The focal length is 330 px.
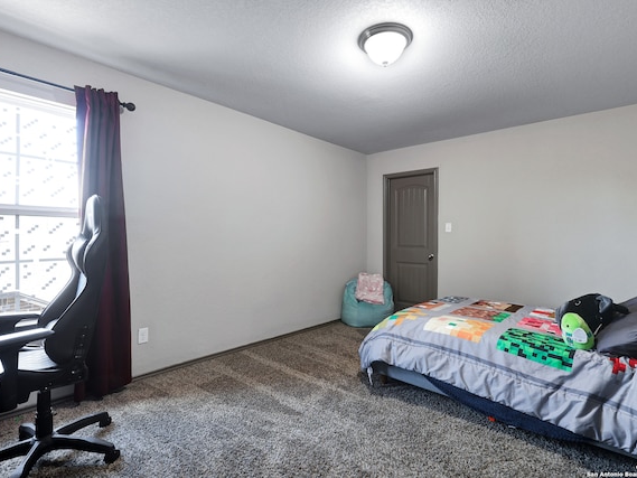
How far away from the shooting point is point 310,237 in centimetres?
418

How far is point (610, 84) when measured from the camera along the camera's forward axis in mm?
2657

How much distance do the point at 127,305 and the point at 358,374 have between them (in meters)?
1.91

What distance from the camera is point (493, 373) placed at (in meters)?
2.00

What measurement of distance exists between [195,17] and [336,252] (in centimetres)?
314

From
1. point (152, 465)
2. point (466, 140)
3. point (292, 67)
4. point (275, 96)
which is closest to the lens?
point (152, 465)

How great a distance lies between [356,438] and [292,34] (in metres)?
2.46

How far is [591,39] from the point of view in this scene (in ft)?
6.77

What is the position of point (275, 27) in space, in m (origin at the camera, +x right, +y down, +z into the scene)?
(-0.25, -1.28, 2.01)

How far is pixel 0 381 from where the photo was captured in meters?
1.44

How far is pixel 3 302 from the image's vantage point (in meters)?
2.21

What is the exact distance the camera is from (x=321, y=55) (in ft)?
7.55

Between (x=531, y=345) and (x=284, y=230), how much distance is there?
103 inches

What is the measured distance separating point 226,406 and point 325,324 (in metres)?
2.20

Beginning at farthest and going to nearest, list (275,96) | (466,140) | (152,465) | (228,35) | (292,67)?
(466,140)
(275,96)
(292,67)
(228,35)
(152,465)

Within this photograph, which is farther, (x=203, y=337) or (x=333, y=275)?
(x=333, y=275)

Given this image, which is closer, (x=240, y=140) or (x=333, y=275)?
(x=240, y=140)

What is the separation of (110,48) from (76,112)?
498 mm

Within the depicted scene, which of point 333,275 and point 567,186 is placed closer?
point 567,186

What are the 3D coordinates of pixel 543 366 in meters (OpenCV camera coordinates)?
(1.28, 0.73, 1.87)

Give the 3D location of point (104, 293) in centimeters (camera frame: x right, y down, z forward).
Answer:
(-154, 39, 242)

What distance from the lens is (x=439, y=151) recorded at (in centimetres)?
430

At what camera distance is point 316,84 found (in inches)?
108
